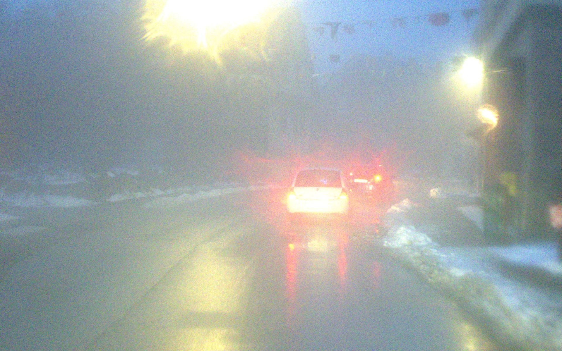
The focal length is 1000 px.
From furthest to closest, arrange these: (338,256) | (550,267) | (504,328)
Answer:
(338,256)
(550,267)
(504,328)

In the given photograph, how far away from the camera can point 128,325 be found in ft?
29.9

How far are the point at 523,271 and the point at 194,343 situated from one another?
6232mm

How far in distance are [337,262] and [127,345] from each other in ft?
53.8

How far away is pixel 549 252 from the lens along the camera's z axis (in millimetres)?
16926

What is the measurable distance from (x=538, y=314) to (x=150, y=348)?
3705mm

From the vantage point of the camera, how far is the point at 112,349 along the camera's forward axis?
25.8 ft

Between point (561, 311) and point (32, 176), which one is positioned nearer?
point (561, 311)

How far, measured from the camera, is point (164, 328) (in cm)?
878

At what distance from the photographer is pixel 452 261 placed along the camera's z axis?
1473 cm

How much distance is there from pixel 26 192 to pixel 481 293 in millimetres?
20460

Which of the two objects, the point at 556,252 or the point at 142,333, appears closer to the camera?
the point at 142,333

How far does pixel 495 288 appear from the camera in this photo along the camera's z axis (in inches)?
441

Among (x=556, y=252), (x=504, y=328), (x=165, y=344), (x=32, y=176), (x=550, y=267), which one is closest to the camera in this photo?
(x=165, y=344)

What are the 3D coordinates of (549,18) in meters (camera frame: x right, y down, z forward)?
(5.78, -3.26, 21.46)

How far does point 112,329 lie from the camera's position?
8.93 metres

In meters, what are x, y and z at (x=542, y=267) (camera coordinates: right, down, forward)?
(3.64, 1.30, 13.84)

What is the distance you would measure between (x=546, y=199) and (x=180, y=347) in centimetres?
1498

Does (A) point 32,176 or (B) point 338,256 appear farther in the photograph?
(A) point 32,176

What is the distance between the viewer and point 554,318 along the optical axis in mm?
9052

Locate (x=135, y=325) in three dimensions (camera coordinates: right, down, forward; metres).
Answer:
(-1.30, 1.38, 9.06)

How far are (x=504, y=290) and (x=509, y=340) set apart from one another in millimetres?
2388

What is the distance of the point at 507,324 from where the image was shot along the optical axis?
373 inches
